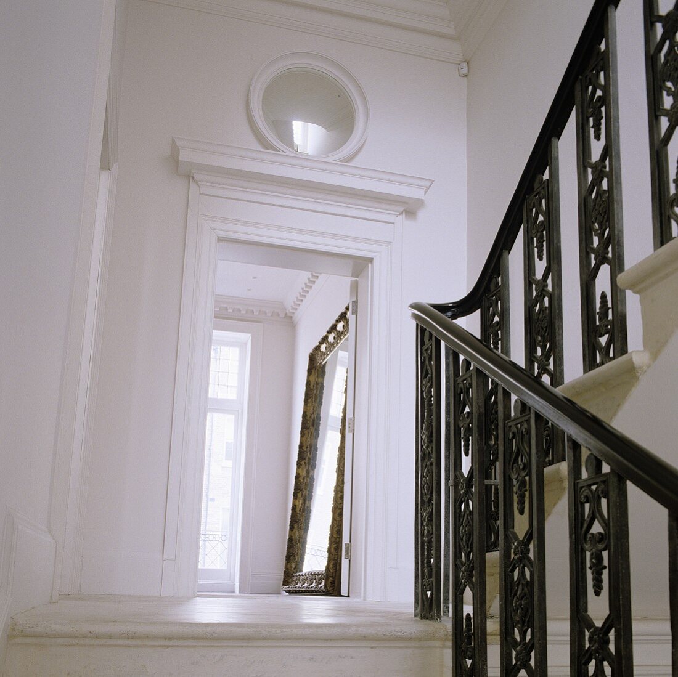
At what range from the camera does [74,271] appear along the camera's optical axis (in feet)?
9.02

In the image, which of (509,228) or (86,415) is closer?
(509,228)

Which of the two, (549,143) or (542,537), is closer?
(542,537)

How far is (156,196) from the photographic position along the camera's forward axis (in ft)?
15.2

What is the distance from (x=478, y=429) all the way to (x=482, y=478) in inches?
5.3

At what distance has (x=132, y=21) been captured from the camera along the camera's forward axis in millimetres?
4832

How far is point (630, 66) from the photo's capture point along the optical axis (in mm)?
3734

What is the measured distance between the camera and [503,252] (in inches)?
114

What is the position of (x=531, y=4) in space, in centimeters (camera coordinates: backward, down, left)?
(-470, -196, -113)

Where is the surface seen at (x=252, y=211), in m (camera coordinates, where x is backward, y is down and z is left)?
(-4.80, -0.76, 0.52)

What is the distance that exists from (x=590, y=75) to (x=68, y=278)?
1.79 metres

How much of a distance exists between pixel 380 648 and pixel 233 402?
7613mm

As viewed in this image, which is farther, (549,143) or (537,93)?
(537,93)

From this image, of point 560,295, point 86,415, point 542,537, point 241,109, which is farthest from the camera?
point 241,109

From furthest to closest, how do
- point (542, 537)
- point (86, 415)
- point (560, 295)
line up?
point (86, 415)
point (560, 295)
point (542, 537)

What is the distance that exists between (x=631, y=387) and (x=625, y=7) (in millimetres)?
2488

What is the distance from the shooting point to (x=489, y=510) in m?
2.40

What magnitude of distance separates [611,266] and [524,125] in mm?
2659

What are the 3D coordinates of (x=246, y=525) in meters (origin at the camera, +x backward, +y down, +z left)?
(-9.00, 2.10, 1.04)

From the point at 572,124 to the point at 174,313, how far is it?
237 centimetres

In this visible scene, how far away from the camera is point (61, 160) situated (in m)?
2.45

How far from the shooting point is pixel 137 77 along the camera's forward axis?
186 inches

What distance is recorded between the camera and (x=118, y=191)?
15.0 ft
